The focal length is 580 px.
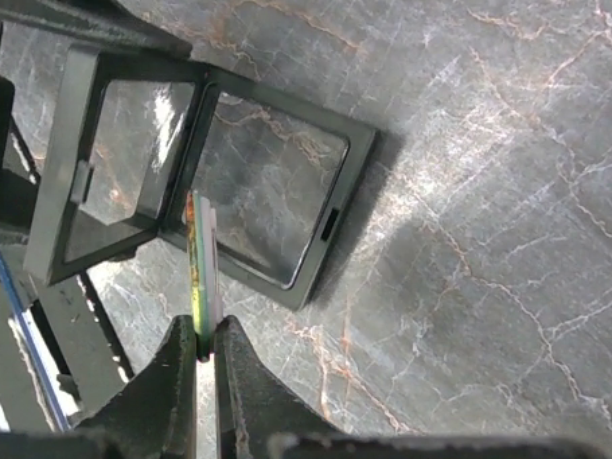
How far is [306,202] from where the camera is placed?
0.218 metres

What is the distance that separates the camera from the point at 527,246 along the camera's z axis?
0.178 metres

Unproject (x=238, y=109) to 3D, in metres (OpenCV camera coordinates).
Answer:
(-0.028, -0.048, 0.235)

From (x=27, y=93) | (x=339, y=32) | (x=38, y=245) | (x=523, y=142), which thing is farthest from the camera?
(x=27, y=93)

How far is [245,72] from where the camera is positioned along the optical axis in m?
0.234

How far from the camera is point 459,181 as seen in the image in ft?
0.620

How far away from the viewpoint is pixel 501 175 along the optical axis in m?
0.182

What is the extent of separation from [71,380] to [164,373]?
0.228m

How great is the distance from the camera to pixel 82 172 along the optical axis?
15.1cm

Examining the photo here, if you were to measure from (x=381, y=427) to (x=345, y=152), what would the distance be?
94mm

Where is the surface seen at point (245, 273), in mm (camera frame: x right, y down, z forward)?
(-24, 18, 229)

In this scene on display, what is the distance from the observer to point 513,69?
0.181m

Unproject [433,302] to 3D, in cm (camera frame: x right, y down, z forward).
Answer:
(4.0, 2.3, 19.3)

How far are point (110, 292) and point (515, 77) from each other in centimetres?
19.9

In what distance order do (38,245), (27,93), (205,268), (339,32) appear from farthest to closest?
(27,93), (339,32), (38,245), (205,268)

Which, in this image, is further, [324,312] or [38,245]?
[324,312]

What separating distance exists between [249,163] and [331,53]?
0.051m

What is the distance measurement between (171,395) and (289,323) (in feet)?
0.443

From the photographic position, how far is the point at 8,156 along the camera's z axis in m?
0.328

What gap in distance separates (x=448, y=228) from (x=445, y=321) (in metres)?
0.029

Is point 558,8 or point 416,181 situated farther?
point 416,181

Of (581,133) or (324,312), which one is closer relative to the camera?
(581,133)

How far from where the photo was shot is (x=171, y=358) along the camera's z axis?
0.106m
